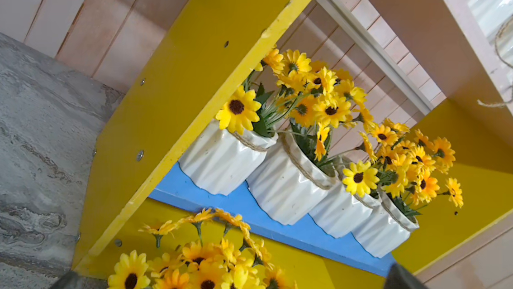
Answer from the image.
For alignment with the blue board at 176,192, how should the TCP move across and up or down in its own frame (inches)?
left 2.1 in, down 4.1 in
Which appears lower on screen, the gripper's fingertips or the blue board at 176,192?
the gripper's fingertips
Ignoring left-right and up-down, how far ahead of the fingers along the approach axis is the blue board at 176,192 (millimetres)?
about 155 mm
